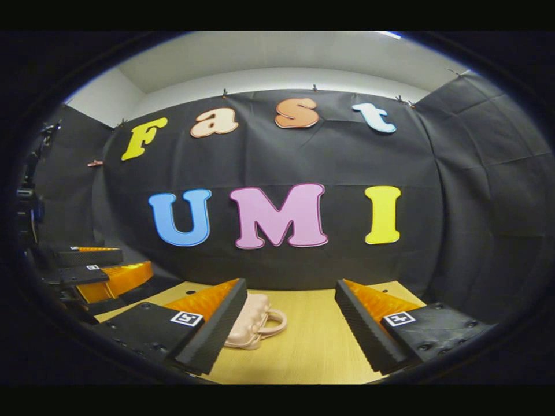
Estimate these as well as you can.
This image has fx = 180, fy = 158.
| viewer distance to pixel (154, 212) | 71.9 cm |
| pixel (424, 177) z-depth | 58.6 cm |
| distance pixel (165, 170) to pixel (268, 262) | 74.1 cm |
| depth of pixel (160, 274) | 74.8 cm |
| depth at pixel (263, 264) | 69.5 cm |
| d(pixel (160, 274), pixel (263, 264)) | 64.5 cm |
